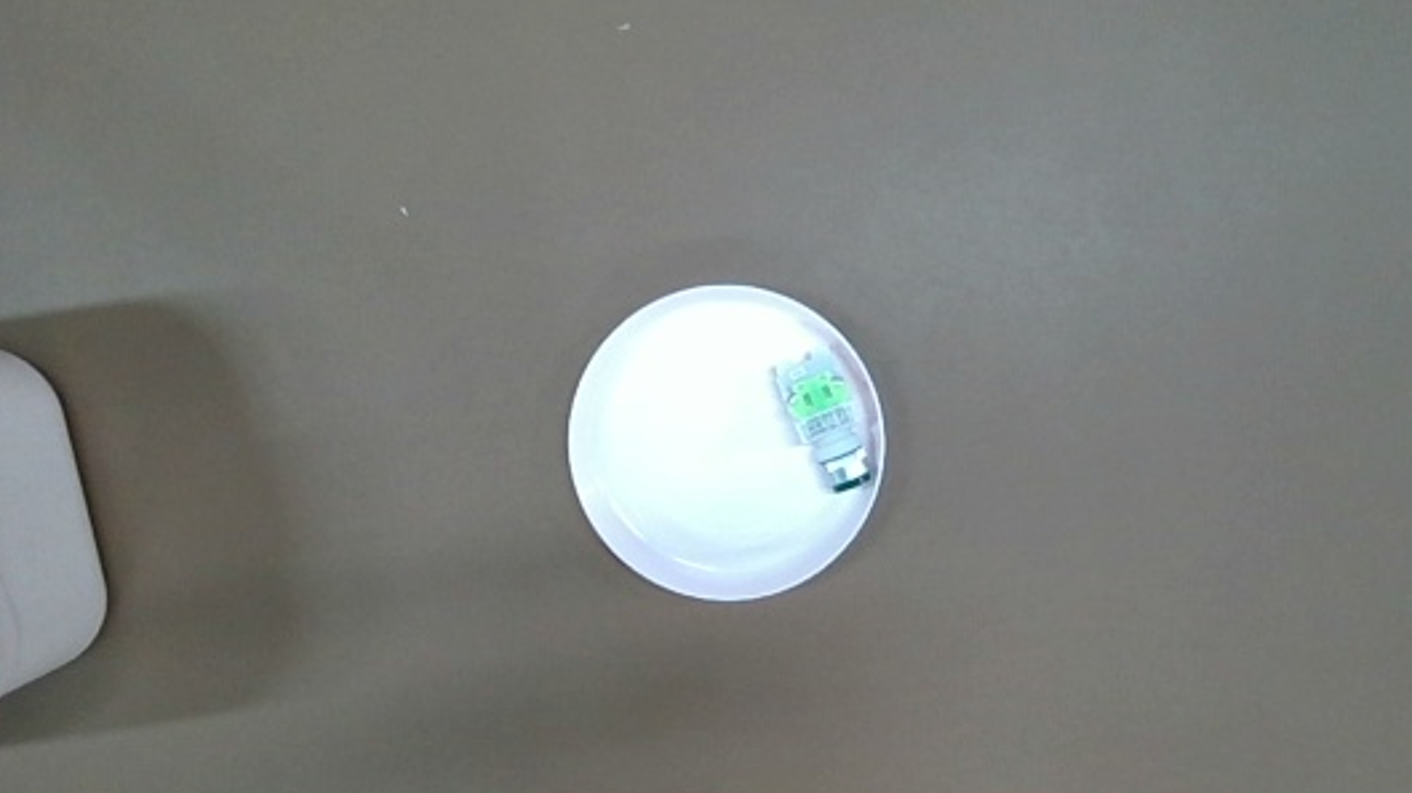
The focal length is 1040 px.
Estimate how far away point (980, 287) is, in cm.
60.5
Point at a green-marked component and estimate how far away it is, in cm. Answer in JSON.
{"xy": [826, 417], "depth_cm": 58.6}
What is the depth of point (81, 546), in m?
0.609
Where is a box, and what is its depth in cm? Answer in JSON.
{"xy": [6, 532], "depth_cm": 54.0}
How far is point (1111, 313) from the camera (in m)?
0.606
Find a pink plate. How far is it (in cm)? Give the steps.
Location: (671, 449)
Edges: (567, 444), (884, 444)
Apparent size = 884 − 567 = 317 px
Actual size ≈ 18.5 cm
Depth = focal length × actual size / apparent size = 1040 × 18.5 / 317 = 60.7 cm
